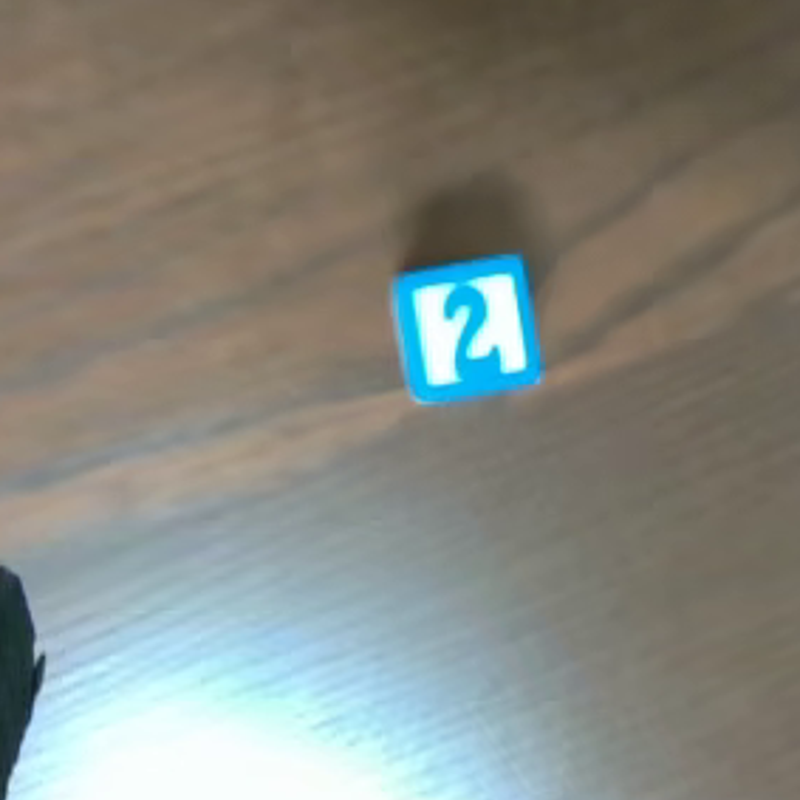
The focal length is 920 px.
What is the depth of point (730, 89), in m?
0.245
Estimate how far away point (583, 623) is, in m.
0.241
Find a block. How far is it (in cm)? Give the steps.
Location: (462, 306)
Opposite edges: (453, 264), (479, 397)
Apparent size = √((479 − 453)² + (397 − 264)²) = 136 px
Physical size ≈ 3.1 cm
Depth = focal length × physical size ÷ apparent size = 920 × 3.1 ÷ 136 = 21.0 cm
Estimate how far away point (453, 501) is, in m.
0.238
